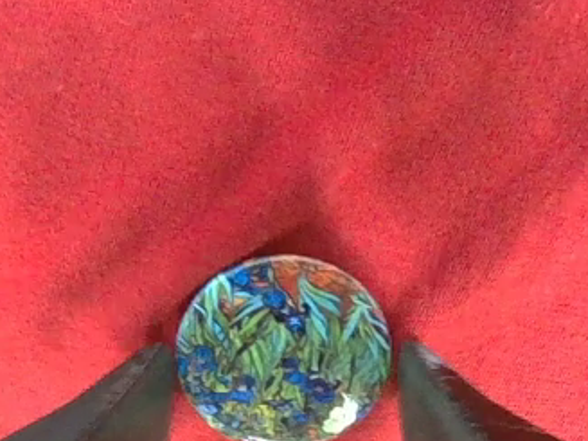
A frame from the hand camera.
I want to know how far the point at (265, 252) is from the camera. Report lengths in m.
0.142 metres

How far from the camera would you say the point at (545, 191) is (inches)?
5.4 inches

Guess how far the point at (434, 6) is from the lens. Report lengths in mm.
129 millimetres

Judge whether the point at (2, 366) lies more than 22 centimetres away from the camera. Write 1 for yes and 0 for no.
0

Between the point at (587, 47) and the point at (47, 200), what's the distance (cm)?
10.6 centimetres

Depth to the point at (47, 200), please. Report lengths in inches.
5.4 inches

